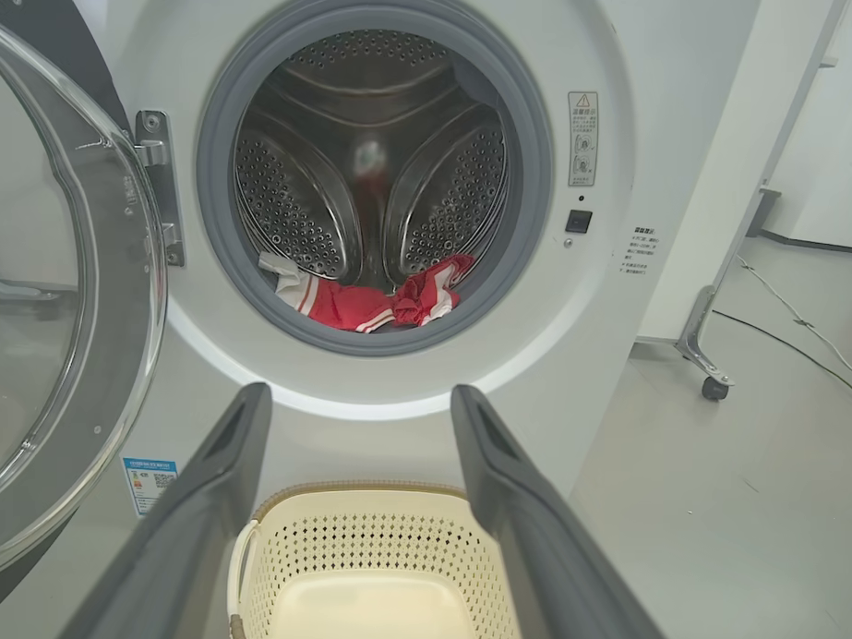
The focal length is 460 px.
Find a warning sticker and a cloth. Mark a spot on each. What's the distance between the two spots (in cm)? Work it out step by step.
Warning sticker: pixel (583, 99), depth ≈ 37.8 cm
Cloth: pixel (350, 307), depth ≈ 51.9 cm
Gap across the image ≈ 26.0 cm
Depth gap = 51.9 - 37.8 = 14.1 cm
Total distance = sqrt(gap across the image^2 + depth gap^2) = sqrt(26.0^2 + 14.1^2) = 29.6 cm
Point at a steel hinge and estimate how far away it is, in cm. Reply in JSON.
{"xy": [152, 136], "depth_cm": 38.9}
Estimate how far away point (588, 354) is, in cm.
49.0
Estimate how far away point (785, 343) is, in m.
1.359
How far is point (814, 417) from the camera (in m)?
1.034
